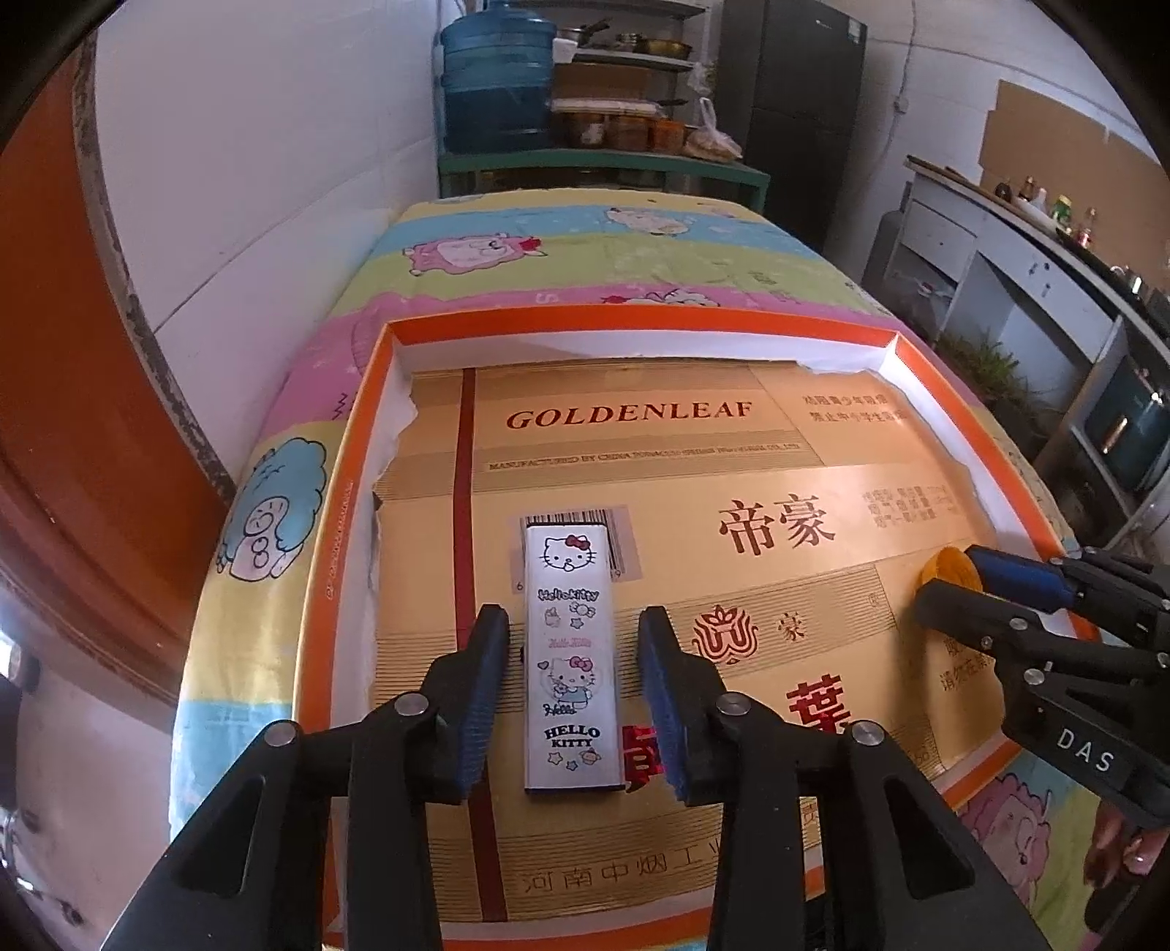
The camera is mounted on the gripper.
Which half of the picture (left or right) would you mask so that the cap located at (944, 575) disappears?

right

Keeping the golden cardboard liner visible while masking the cap located at (944, 575), from which side of the image should a card slide in: left or right?

right

If the picture stays fixed, which way must the frame move to put the orange-rimmed tray located at (333, 513) in the centre, right or left?

left

